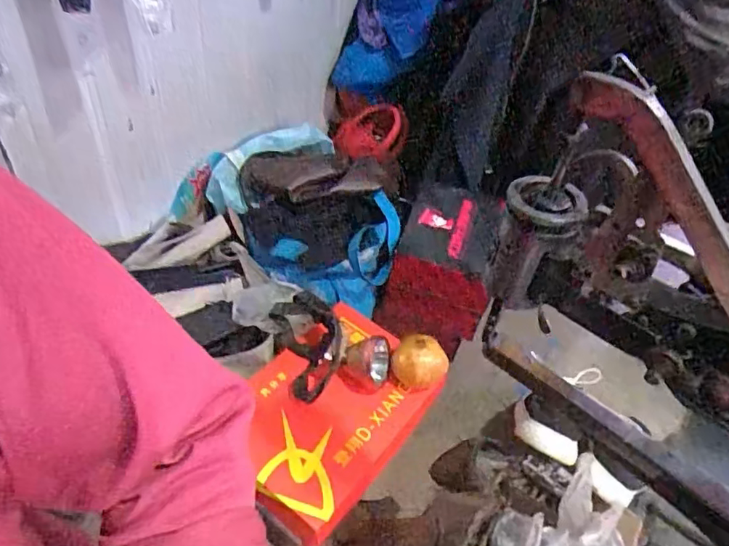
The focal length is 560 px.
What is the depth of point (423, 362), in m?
0.79
